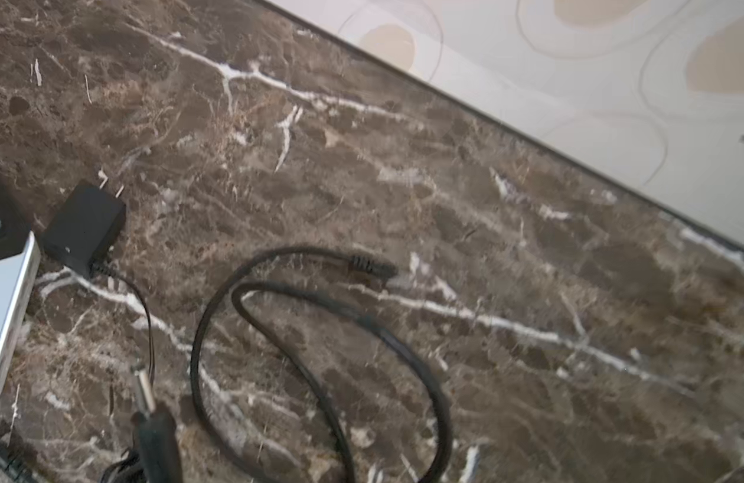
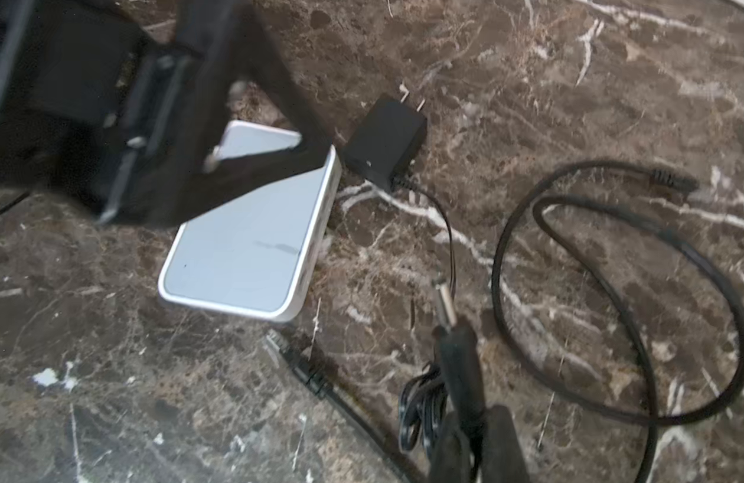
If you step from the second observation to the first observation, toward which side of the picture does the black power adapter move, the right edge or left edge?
Left edge.
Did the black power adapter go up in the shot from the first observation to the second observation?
Yes.
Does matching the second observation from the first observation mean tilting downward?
Yes.
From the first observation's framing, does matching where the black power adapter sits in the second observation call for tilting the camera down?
Yes.
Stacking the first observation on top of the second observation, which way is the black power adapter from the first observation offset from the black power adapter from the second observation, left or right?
Left.
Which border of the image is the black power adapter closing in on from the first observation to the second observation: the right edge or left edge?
Right edge.
